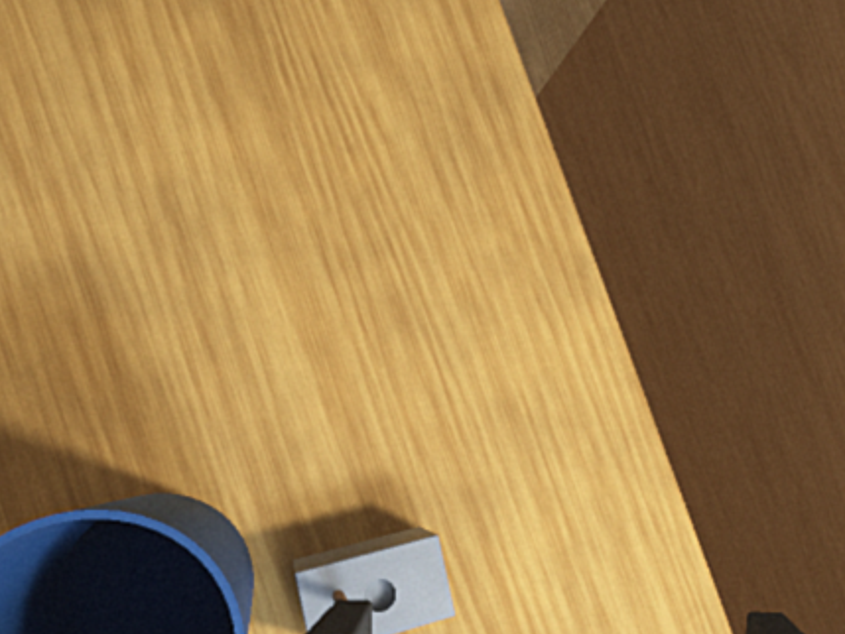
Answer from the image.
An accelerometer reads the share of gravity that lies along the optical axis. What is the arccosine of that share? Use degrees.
14
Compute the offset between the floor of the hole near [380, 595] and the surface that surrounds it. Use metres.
0.009
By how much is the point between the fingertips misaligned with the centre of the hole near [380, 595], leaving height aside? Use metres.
0.030
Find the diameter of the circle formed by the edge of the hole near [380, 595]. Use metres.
0.015
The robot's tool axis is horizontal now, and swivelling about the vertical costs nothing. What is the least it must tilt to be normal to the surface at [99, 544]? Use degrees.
90
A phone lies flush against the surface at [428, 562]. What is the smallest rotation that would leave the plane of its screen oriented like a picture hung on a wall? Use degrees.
90
